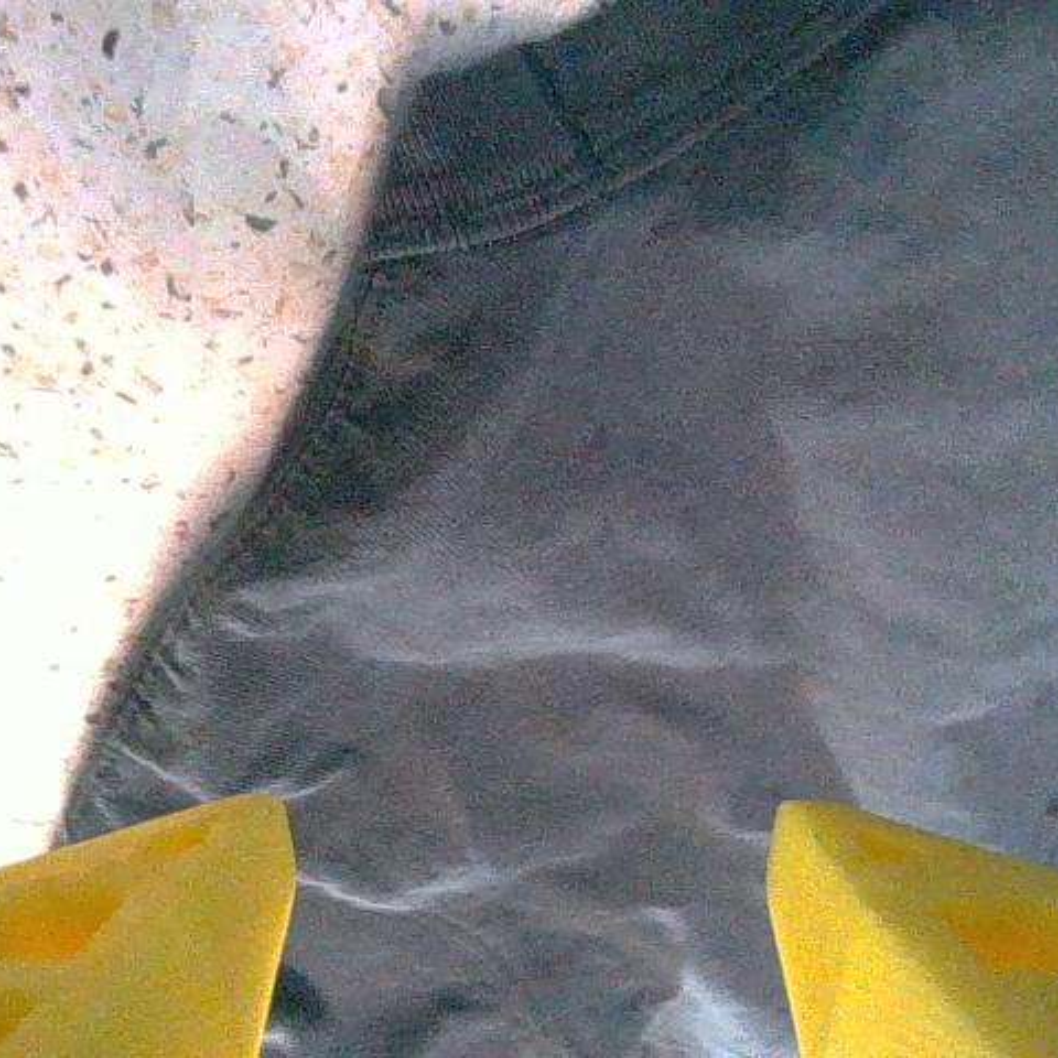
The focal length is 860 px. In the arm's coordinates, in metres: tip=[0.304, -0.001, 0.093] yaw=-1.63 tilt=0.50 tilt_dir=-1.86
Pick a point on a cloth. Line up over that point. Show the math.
Cloth: pixel (746, 457)
Spot straight below the gripper: (317, 495)
Offset right in the image ~ 0.098 m
Offset up in the image ~ -0.016 m (measured parallel to the ground, though from here the point appears above the landing spot)
Image right, in the arm's axes = (cos(yaw), sin(yaw)) = (cos(-1.63), sin(-1.63)) = (-0.059, -0.998)
Image up, in the arm's axes = (-sin(yaw), cos(yaw)) = (0.998, -0.059)
Move = offset right * image right + offset up * image up = 0.098 * (-0.059, -0.998) + (-0.016) * (0.998, -0.059) = (-0.022, -0.097) m
Target = tip + move = (0.304, -0.001) + (-0.022, -0.097) = (0.282, -0.098) m
Length of the move = sqrt((-0.022)**2 + (-0.097)**2) = 0.099 m
Lined up before moving (within 0.02 m)? 0.099 >= 0.02, so no
